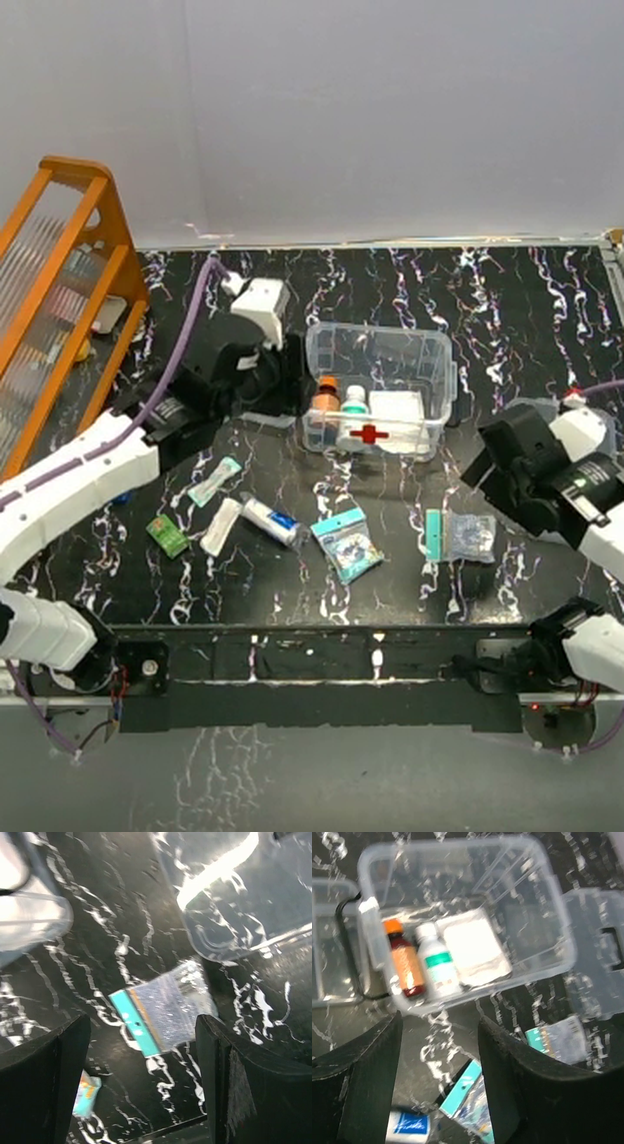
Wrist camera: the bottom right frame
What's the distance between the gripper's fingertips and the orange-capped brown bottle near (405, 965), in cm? 17.0 centimetres
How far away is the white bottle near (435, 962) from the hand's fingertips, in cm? 17.9 centimetres
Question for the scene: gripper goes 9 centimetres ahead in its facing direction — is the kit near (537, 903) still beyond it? yes
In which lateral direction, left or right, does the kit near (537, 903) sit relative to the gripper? right
